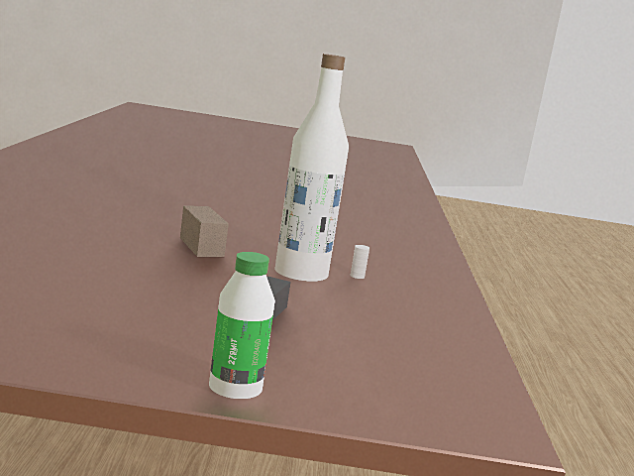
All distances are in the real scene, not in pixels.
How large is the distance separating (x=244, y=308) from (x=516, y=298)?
118.04 inches

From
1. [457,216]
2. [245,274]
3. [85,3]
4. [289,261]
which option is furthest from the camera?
[457,216]

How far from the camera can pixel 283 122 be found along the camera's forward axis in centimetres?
493.2

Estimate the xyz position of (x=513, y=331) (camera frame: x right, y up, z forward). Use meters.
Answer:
(0.764, -0.364, 3.158)

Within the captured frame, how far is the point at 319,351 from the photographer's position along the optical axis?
0.89 meters

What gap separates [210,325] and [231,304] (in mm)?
188

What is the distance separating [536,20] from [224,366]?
5733 mm

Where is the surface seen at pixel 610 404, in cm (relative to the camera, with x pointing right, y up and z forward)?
(95.2, -53.8, 263.4)

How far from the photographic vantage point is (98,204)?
52.31 inches

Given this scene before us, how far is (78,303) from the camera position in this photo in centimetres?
91.5

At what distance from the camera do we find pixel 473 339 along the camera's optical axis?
3.249 ft

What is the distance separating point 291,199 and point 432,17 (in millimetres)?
4566

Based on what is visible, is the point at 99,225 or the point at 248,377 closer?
the point at 248,377

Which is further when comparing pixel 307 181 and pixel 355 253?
pixel 355 253

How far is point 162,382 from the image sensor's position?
2.502 feet

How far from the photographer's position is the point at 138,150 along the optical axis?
5.960ft

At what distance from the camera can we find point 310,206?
1.08 metres
